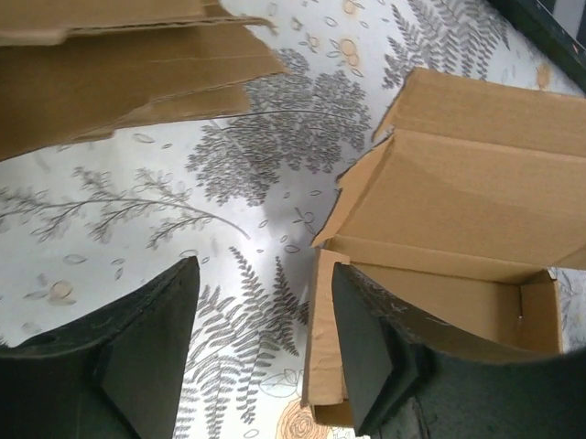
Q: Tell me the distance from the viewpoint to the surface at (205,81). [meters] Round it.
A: Around 0.14 meters.
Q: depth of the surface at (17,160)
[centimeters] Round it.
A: It's about 15 centimeters away.
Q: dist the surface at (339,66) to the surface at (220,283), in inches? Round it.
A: Around 6 inches, point to point.
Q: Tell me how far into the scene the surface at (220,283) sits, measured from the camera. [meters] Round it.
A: I'd estimate 0.20 meters.
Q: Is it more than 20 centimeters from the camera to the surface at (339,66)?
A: yes
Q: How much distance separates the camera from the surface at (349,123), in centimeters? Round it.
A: 24 centimeters, roughly.
